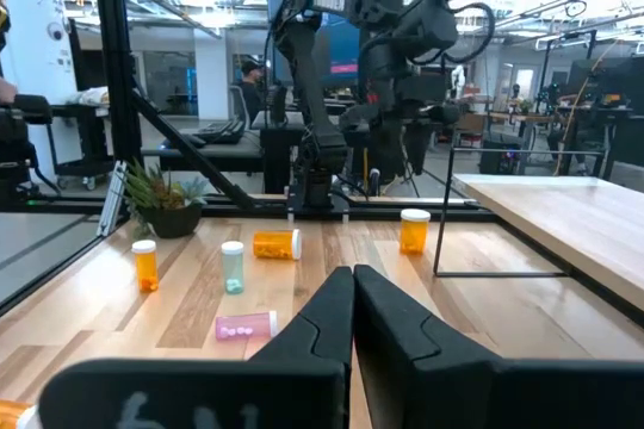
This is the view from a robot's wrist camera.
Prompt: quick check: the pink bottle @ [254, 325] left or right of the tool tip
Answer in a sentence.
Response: With respect to the fingers, the pink bottle @ [254, 325] is located on the left.

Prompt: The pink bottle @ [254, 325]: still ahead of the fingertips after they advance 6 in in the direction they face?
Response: Yep.

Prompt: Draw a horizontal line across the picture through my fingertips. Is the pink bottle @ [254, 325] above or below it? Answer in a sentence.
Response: The pink bottle @ [254, 325] appears below the fingertips in the picture.

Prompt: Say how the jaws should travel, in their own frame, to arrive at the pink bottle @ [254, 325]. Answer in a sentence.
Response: Measured from the fingertips in the gripper's own frame, the pink bottle @ [254, 325] lies 3.2 in to the left, 8.2 in down and 10.3 in forward.

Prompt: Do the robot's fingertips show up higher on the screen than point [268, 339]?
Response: Yep.

